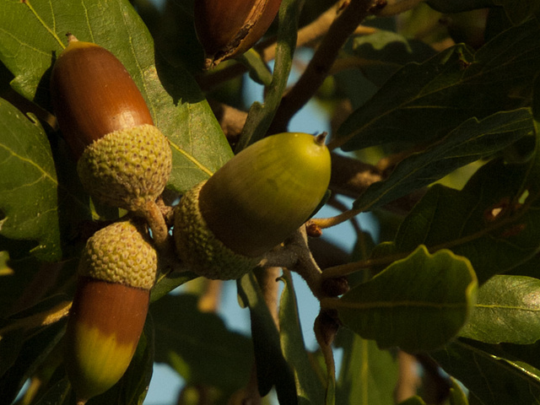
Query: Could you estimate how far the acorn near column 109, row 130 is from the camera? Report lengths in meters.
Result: around 0.202 m
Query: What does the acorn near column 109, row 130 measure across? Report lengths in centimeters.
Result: around 1.5 cm
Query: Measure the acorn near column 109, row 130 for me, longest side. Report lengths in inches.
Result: around 1.5 in
